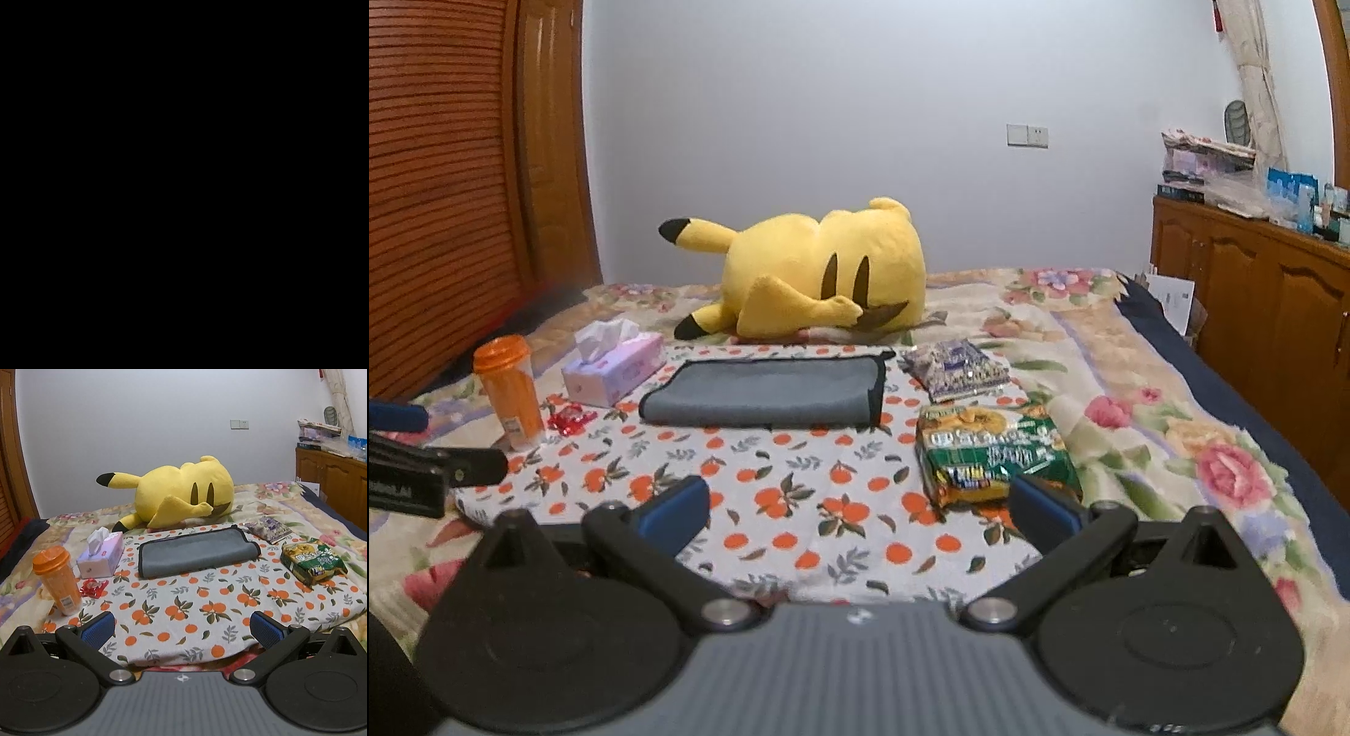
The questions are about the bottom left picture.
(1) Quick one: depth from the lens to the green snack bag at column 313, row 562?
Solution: about 408 millimetres
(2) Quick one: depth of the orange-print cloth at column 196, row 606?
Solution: about 394 millimetres
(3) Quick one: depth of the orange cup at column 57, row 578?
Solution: about 346 millimetres
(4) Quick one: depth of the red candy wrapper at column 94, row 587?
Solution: about 454 millimetres
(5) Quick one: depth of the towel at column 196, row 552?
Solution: about 542 millimetres
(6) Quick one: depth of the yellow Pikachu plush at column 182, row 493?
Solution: about 752 millimetres
